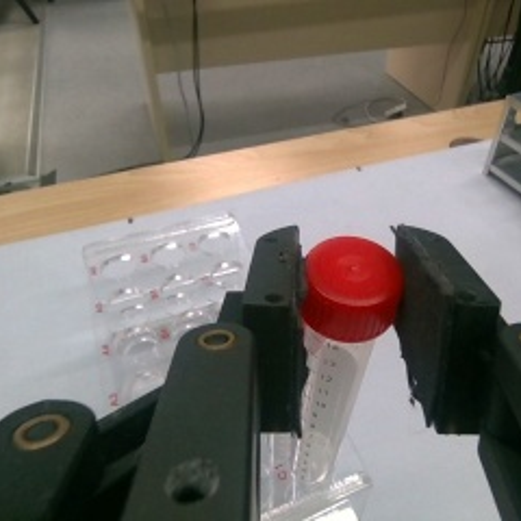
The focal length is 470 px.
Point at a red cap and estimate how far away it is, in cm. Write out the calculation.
Location: (352, 268)
Endpoints: (347, 342), (357, 238)
Apparent size = sqrt((357 - 347)^2 + (342 - 238)^2) = 104 px
Actual size: about 2.3 cm
Distance = focal length * actual size / apparent size = 470 * 2.3 / 104 = 10.4 cm
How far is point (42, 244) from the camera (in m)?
0.34
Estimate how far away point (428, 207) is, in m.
0.38
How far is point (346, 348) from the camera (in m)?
0.10
